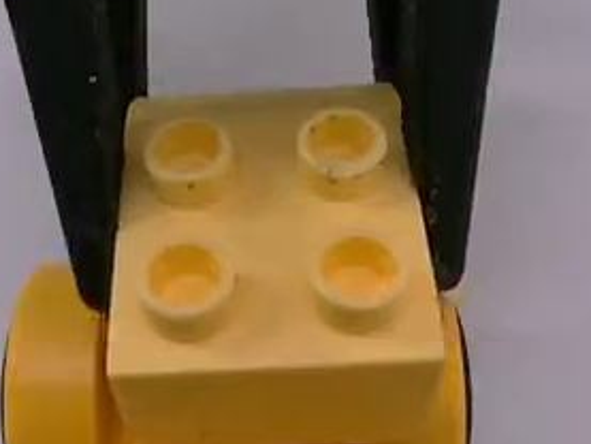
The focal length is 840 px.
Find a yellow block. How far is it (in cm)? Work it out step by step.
Pixel: (274, 295)
Endpoints: (114, 276), (427, 262)
Apparent size = sqrt((427 - 114)^2 + (276 - 262)^2) = 313 px
Physical size: about 3.1 cm
Depth = focal length * physical size / apparent size = 840 * 3.1 / 313 = 8.3 cm
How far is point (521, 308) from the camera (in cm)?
13.9
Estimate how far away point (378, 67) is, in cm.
11.3
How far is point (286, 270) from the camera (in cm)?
8.3
